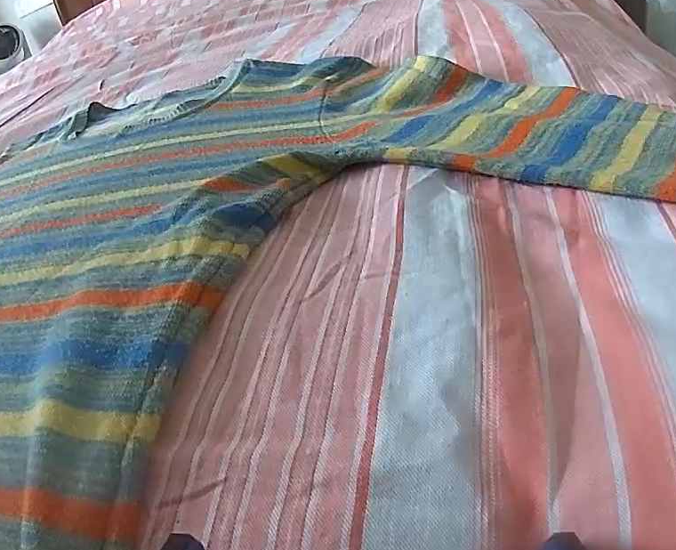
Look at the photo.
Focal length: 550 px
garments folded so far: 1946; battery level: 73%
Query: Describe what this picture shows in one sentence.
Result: A knitted sweater with blue, yellow, orange and grey-green stripes is laid out on a bed covered with a pink, red and white striped cloth.
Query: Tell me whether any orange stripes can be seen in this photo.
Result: Yes, there are orange stripes in the photo.
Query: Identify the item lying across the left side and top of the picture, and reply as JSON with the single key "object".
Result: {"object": "striped sweater"}
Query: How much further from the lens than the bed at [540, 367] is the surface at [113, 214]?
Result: It's 12.0 centimeters farther away.
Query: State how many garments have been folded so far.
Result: 1946 garments
